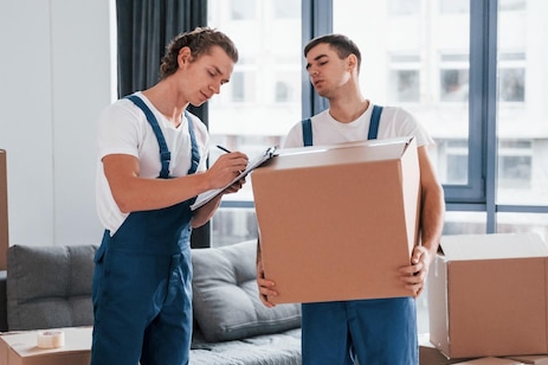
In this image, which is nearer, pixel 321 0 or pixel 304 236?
pixel 304 236

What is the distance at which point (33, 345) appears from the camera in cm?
259

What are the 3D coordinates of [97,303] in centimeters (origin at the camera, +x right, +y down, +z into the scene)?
(-46, 32, 240)

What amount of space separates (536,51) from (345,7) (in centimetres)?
103

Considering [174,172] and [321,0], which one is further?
[321,0]

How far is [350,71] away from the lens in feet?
8.49

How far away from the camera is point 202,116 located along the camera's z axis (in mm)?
4878

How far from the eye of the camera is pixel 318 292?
7.29 ft

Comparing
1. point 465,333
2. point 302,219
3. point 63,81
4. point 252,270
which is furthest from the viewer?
point 63,81

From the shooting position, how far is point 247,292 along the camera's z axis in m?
3.91

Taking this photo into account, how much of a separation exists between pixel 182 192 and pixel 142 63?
2.67 meters

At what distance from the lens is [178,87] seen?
97.9 inches

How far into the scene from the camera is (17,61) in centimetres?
442

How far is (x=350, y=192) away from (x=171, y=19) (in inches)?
115

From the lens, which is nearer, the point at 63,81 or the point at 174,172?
the point at 174,172

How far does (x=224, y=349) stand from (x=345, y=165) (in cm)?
165

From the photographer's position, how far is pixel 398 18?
4955mm

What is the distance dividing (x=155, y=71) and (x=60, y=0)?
0.60 metres

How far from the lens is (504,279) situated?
11.1 ft

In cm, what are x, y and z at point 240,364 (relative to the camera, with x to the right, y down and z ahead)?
(-12, 66, 338)

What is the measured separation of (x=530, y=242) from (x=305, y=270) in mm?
1574

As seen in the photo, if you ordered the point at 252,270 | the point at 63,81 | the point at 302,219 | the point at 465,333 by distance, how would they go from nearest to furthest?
the point at 302,219 → the point at 465,333 → the point at 252,270 → the point at 63,81

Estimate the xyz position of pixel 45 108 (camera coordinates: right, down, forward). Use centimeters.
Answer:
(-115, -37, 463)
